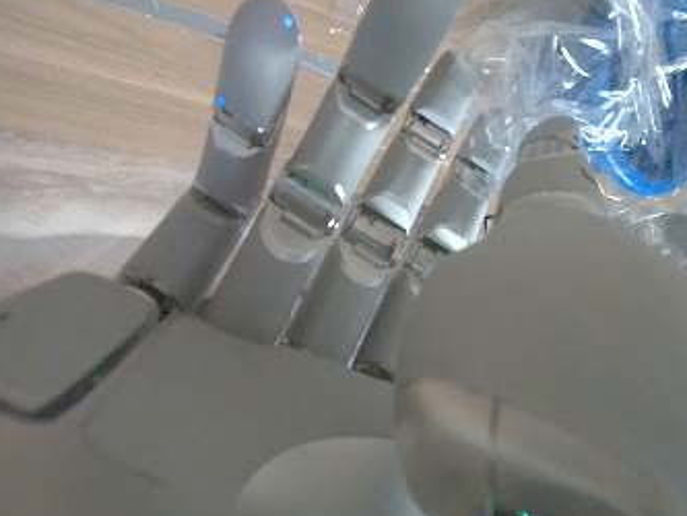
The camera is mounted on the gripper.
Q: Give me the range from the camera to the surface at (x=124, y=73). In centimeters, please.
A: 28.0 cm
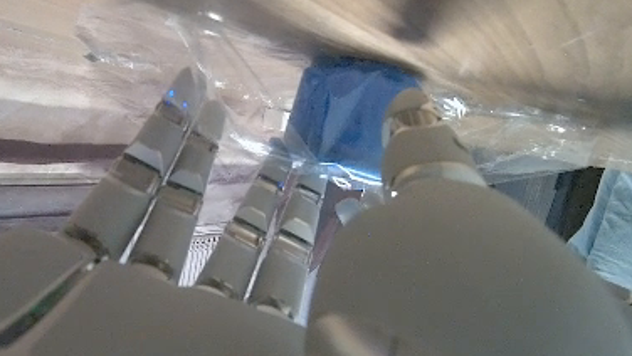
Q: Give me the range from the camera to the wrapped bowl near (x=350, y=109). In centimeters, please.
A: 15.5 cm
